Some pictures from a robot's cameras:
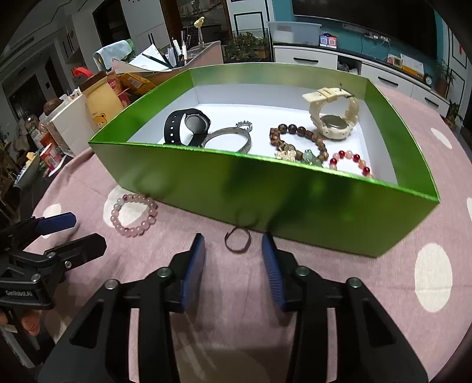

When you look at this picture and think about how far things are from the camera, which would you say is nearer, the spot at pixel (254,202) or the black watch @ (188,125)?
the spot at pixel (254,202)

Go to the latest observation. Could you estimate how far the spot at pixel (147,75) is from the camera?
0.329 m

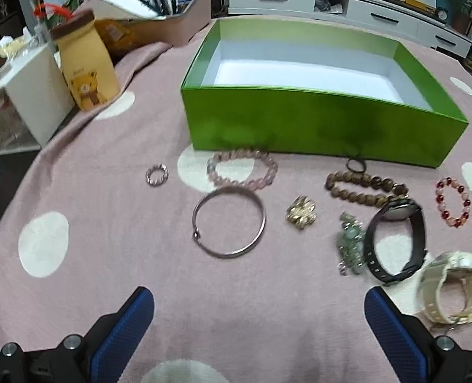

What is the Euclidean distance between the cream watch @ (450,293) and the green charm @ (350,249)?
0.110 m

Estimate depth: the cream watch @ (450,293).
0.152 m

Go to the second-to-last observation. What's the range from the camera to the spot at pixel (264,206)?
0.102 m

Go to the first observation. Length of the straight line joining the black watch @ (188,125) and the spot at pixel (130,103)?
0.284 m

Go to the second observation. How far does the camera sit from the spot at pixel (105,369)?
0.061 m

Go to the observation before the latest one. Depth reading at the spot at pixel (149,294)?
0.062 m

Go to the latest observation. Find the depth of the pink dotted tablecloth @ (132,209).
0.216 m

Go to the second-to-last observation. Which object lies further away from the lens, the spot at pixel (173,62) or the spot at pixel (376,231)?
the spot at pixel (173,62)

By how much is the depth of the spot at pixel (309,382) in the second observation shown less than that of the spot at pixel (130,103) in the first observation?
0.231 m

